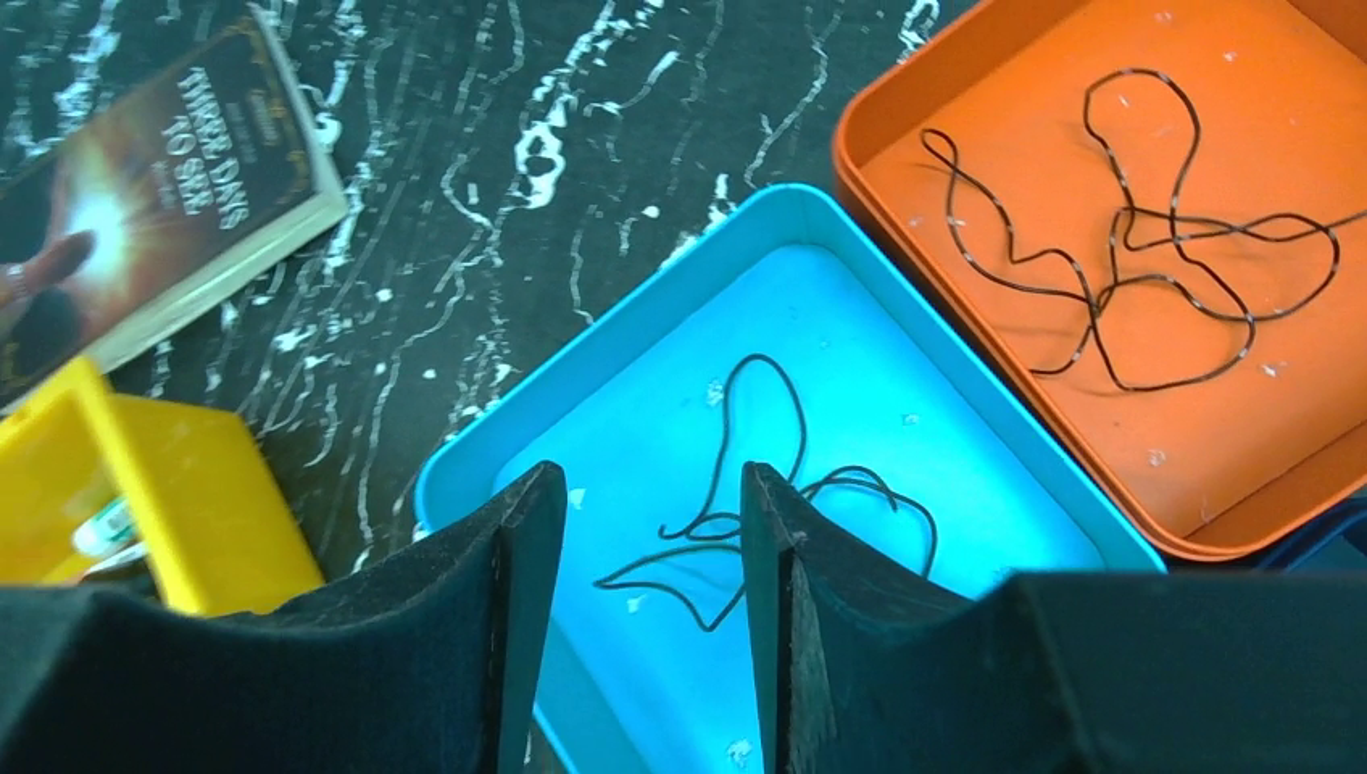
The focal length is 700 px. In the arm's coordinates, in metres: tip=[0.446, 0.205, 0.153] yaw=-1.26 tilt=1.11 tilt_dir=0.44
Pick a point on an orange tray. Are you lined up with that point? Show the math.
Orange tray: at (1222, 458)
Going straight down, the gripper lands at: (746, 509)
Error right in the picture: about 0.169 m
Error up in the picture: about 0.013 m
Picture right, in the arm's axes = (cos(yaw), sin(yaw)) = (cos(-1.26), sin(-1.26)) = (0.306, -0.952)
Picture up, in the arm's axes = (-sin(yaw), cos(yaw)) = (0.952, 0.306)
Move = error right * picture right + error up * picture up = 0.169 * (0.306, -0.952) + 0.013 * (0.952, 0.306) = (0.064, -0.157) m
Target = tip + move = (0.446, 0.205) + (0.064, -0.157) = (0.510, 0.048) m
Distance to move = sqrt(0.064^2 + (-0.157)^2) = 0.170 m
Lined up (within 0.02 m)? 0.170 >= 0.02, so no
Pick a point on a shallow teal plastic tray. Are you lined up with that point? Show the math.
Shallow teal plastic tray: at (785, 289)
Going straight down, the gripper lands at: (746, 509)
Error right in the picture: about 0.019 m
Error up in the picture: about 0.089 m
Picture right, in the arm's axes = (cos(yaw), sin(yaw)) = (cos(-1.26), sin(-1.26)) = (0.306, -0.952)
Picture up, in the arm's axes = (-sin(yaw), cos(yaw)) = (0.952, 0.306)
Move = error right * picture right + error up * picture up = 0.019 * (0.306, -0.952) + 0.089 * (0.952, 0.306) = (0.091, 0.009) m
Target = tip + move = (0.446, 0.205) + (0.091, 0.009) = (0.537, 0.214) m
Distance to move = sqrt(0.091^2 + 0.009^2) = 0.091 m
Lined up (within 0.02 m)? 0.091 >= 0.02, so no
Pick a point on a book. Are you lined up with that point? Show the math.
Book: at (187, 189)
Going straight down, the gripper lands at: (746, 509)
Error right in the picture: about -0.285 m
Error up in the picture: about 0.169 m
Picture right, in the arm's axes = (cos(yaw), sin(yaw)) = (cos(-1.26), sin(-1.26)) = (0.306, -0.952)
Picture up, in the arm's axes = (-sin(yaw), cos(yaw)) = (0.952, 0.306)
Move = error right * picture right + error up * picture up = -0.285 * (0.306, -0.952) + 0.169 * (0.952, 0.306) = (0.074, 0.323) m
Target = tip + move = (0.446, 0.205) + (0.074, 0.323) = (0.520, 0.528) m
Distance to move = sqrt(0.074^2 + 0.323^2) = 0.331 m
Lined up (within 0.02 m)? 0.331 >= 0.02, so no
